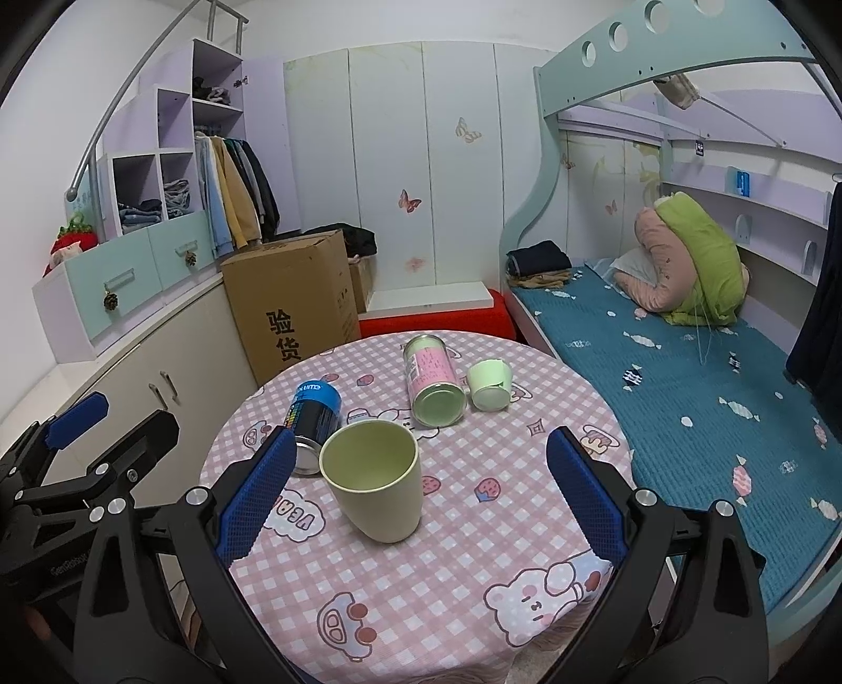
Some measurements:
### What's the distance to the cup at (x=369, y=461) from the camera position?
about 28.8 centimetres

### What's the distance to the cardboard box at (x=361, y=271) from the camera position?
about 155.9 centimetres

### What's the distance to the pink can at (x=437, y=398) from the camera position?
about 38.3 centimetres

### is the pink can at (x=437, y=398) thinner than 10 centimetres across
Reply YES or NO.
YES

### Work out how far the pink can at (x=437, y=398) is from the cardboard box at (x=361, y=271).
about 128.3 centimetres

